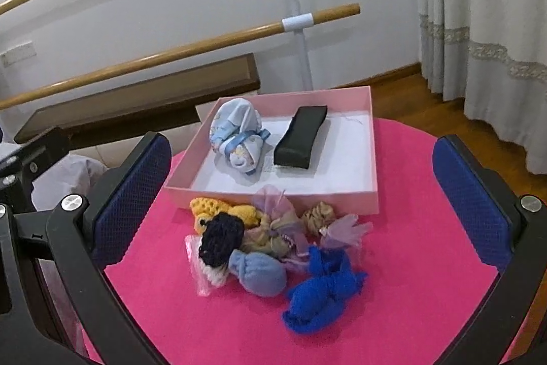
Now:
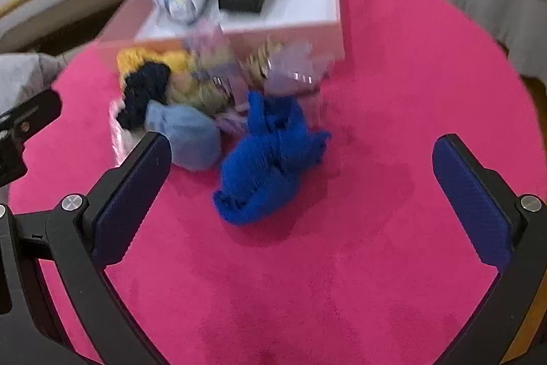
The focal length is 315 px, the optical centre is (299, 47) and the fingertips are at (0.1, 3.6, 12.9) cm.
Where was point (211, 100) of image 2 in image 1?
[279, 249]
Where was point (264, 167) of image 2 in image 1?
[324, 299]
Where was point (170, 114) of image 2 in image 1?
[249, 260]
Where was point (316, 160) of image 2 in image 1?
[358, 291]
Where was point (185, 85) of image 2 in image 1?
[259, 238]
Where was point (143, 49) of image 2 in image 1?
[216, 201]
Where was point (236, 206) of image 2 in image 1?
[301, 322]
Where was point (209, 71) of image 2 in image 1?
[279, 231]
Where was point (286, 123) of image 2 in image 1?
[339, 269]
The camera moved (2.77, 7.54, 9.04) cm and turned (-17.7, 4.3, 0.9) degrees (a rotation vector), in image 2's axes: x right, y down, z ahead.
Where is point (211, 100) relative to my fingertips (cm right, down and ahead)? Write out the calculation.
In image 1: (279, 249)
Lens distortion: noticeable, but triangulation still works here
Without the rotation = (279, 249) rotated by (17.7, -4.3, -0.9) degrees = (261, 132)
Disparity in x = 261 - 211 = 50 px
Pixels from centre = 261 - 299 = -38 px
Depth = (focal length * move right - pixels from centre * move ahead) / disparity = (315 * 2.77 - (-38) * 9.04) / 50 = (872.55 - (-343.52)) / 50 = 1216.07 / 50 = 24.3 cm
Right of the camera ≈ -7.1 cm
Down from the camera ≈ 4.3 cm
Offset = (right, down, depth) - fingertips = (-7.1, 4.3, 24.3) - (0.1, 3.6, 12.9) = (-7.2, 0.7, 11.4) cm
Between the fingers? no
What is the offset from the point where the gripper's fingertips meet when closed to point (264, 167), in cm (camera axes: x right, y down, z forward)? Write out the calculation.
In image 1: (324, 299)
Lens distortion: too large to triangulate
Depth ≈ 18.5 cm
Right of the camera ≈ -2.2 cm
Down from the camera ≈ 7.5 cm
Offset = (right, down, depth) - fingertips = (-2.2, 7.5, 18.5) - (0.1, 3.6, 12.9) = (-2.3, 3.9, 5.6) cm
Between the fingers? no
